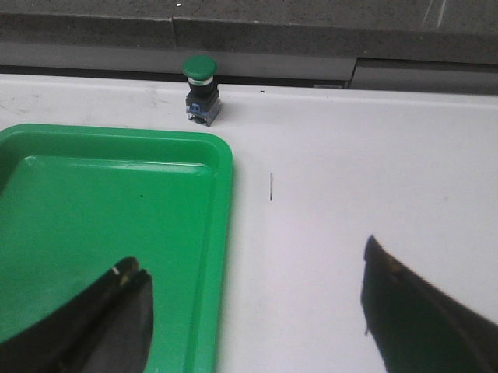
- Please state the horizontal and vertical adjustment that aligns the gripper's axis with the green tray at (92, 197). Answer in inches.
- Left 6.5in, down 3.5in
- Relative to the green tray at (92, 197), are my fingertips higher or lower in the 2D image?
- Lower
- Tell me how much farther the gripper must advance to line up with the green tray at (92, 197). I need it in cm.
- 26.6cm
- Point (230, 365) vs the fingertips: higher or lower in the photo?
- Lower
